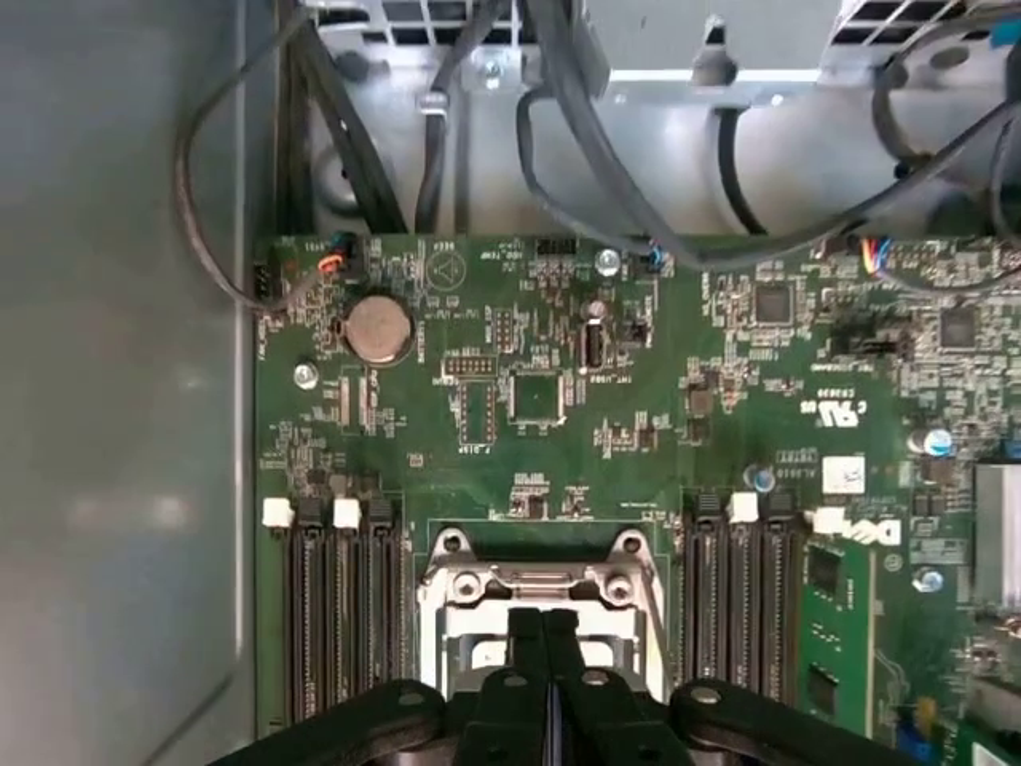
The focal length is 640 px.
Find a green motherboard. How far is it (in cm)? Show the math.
Location: (785, 418)
Endpoints: (257, 482), (973, 495)
Span in pixels = sqrt((973 - 257)**2 + (495 - 482)**2) = 716 px
Real span ~ 22.5 cm
Distance = focal length * real span / span in pixels = 640 * 22.5 / 716 = 20.1 cm
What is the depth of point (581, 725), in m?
0.10
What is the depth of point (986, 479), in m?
0.19
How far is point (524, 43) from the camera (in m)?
0.20
